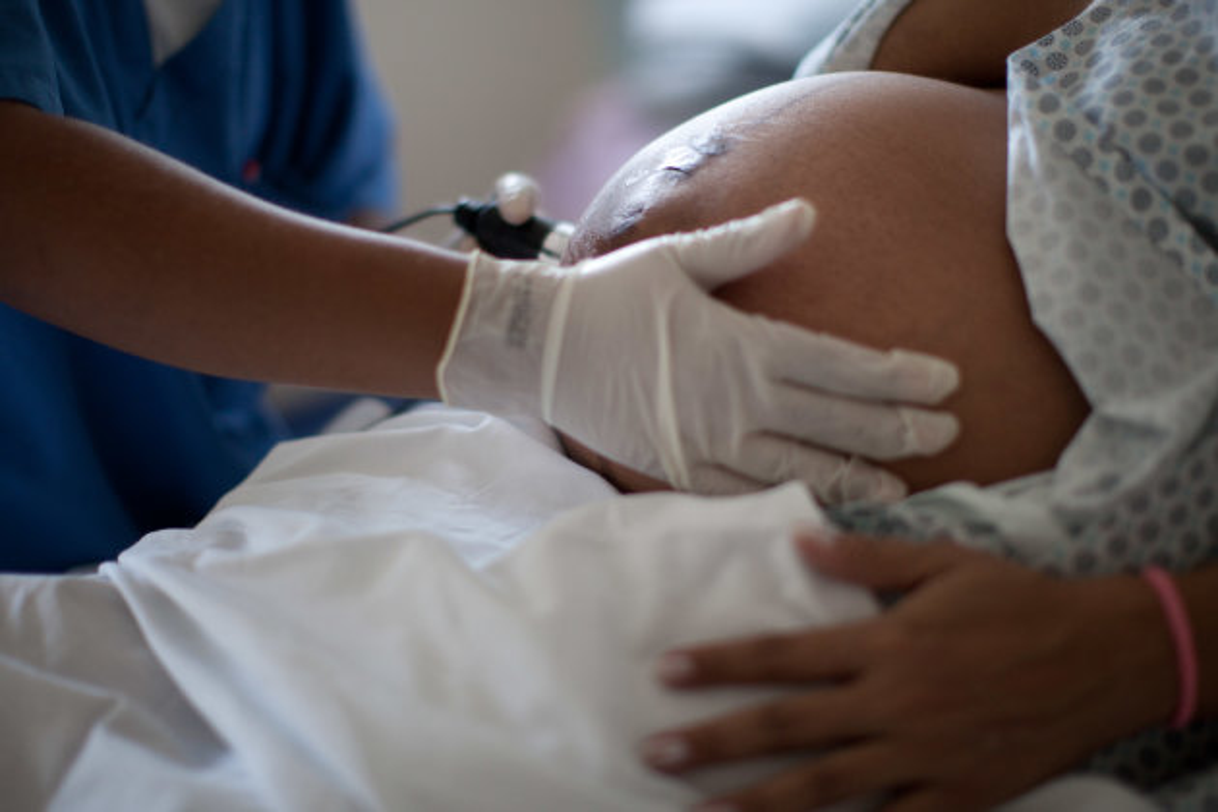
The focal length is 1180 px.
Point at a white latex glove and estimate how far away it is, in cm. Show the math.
Location: (693, 368)
Endpoints: (461, 314), (956, 426)
Size in the image = √((956 - 461)² + (426 - 314)²) = 508 px
True size ≈ 21.9 cm
Depth = focal length × true size / size in the image = 1180 × 21.9 / 508 = 50.9 cm
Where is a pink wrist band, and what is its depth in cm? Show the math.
Location: (1180, 642)
Endpoints: (1160, 567), (1191, 720)
Size in the image = √((1191 - 1160)² + (720 - 567)²) = 156 px
True size ≈ 5.8 cm
Depth = focal length × true size / size in the image = 1180 × 5.8 / 156 = 43.9 cm
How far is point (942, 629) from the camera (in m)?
0.430
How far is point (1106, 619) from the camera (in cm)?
44.0
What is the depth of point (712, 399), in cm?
50.7
